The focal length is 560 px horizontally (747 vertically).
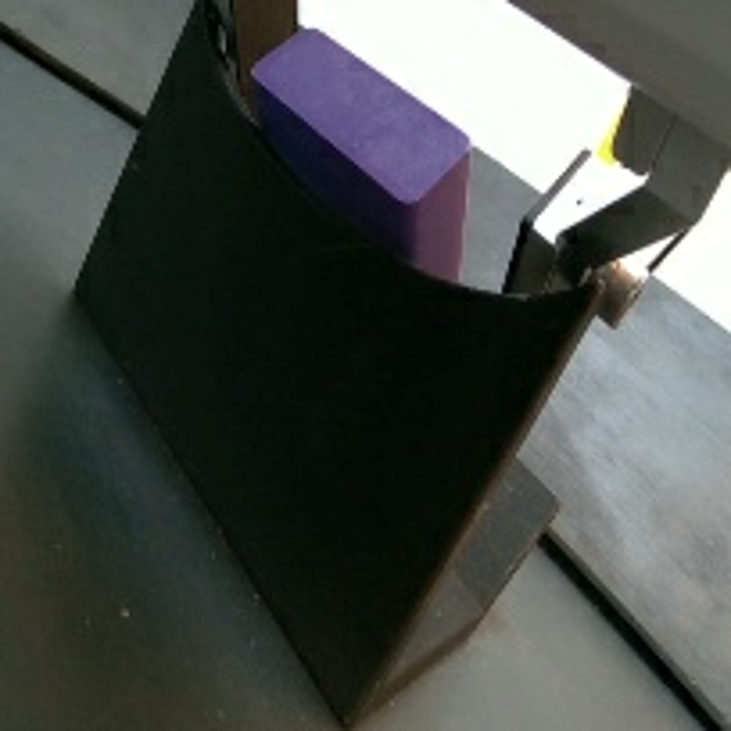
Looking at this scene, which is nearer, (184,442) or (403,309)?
(403,309)

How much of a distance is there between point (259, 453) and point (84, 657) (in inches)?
1.94

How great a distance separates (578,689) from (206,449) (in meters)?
0.14

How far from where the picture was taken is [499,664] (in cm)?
16.9

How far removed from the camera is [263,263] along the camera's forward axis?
0.412 feet

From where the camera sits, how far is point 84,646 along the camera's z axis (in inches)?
3.14

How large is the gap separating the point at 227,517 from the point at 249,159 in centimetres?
6.2

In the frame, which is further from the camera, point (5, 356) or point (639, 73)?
point (5, 356)

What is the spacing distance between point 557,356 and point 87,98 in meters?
0.40

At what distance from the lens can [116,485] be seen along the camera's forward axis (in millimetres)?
110

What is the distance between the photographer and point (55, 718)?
0.229 feet

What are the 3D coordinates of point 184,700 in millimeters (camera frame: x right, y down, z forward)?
(-28, 38, 85)

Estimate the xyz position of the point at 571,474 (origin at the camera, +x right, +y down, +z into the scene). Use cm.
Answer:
(11.6, 4.6, 32.5)

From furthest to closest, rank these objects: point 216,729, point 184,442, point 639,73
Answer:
point 184,442, point 216,729, point 639,73

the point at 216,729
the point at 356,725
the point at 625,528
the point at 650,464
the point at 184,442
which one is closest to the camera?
the point at 216,729

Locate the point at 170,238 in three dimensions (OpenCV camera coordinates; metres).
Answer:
(-0.050, -0.025, 0.141)

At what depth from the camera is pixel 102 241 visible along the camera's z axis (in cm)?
15.4

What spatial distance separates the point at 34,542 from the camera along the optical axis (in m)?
0.09

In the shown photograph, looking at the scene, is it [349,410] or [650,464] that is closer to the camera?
[349,410]

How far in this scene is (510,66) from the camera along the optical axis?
0.57 m

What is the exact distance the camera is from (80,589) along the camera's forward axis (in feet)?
0.28

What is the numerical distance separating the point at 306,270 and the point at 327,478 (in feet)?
0.11

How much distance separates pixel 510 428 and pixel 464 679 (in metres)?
0.07
